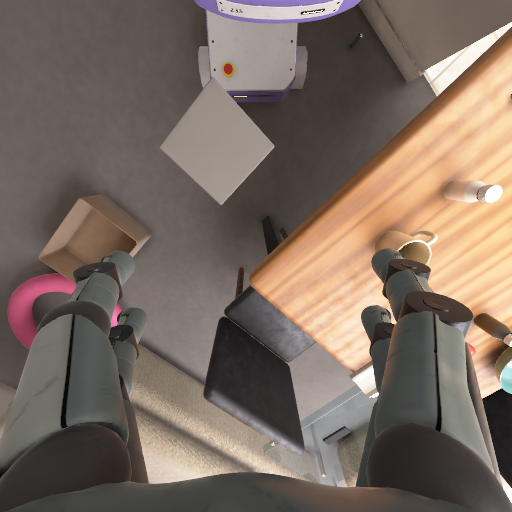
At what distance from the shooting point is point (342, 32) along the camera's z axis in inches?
40.79

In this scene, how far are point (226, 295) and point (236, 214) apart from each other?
0.55 metres

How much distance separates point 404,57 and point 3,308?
8.909 feet

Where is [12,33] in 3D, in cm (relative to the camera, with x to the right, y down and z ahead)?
(-108.7, -99.3, 101.7)

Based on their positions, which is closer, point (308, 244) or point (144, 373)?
point (308, 244)

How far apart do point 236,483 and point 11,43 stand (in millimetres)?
1787

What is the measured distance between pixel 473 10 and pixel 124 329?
1255mm

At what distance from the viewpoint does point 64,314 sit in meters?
0.07

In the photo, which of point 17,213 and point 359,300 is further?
point 17,213

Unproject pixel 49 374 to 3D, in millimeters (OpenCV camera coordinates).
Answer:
(-43, 25, 48)

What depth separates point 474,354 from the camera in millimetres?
736

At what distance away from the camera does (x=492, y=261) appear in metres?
0.62

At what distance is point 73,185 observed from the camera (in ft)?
4.12

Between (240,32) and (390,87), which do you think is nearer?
(240,32)

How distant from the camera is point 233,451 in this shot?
158.7cm

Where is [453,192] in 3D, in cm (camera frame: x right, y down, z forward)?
(44.8, -14.4, 51.7)

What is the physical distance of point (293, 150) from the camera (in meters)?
1.21

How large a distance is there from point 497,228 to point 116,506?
849mm

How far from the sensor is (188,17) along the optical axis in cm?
100.8

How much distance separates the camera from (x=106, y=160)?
1.21 m

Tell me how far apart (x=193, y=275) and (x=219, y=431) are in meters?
1.11

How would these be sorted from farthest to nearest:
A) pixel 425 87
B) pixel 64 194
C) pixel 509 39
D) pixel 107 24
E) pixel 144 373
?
pixel 144 373
pixel 64 194
pixel 425 87
pixel 107 24
pixel 509 39

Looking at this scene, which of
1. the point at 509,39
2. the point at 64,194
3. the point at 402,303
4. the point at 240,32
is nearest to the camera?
the point at 402,303
